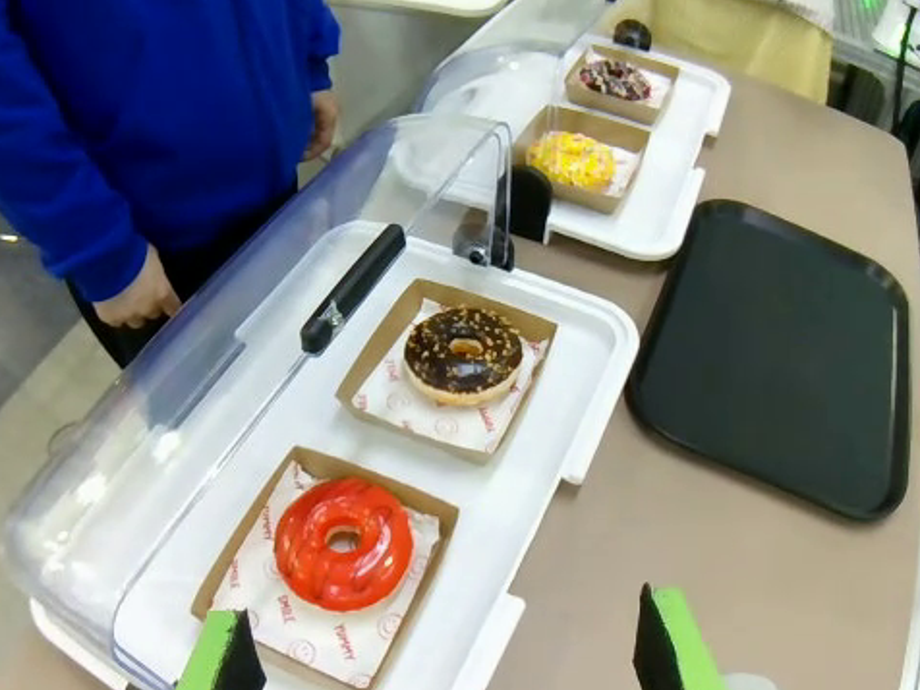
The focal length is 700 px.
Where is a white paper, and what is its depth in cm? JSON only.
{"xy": [346, 646], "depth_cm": 43.8}
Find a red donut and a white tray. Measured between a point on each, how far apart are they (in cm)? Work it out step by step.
Red donut: at (343, 582), depth ≈ 43.0 cm
White tray: at (648, 229), depth ≈ 66.6 cm
Gap in the image plane ≈ 41.1 cm
Depth gap = 66.6 - 43.0 = 23.6 cm
Total distance = √(gap in the image plane² + depth gap²) = √(41.1² + 23.6²) = 47.4 cm
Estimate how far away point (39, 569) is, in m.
0.303
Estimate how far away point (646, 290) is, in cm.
62.3
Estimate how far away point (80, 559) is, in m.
0.298
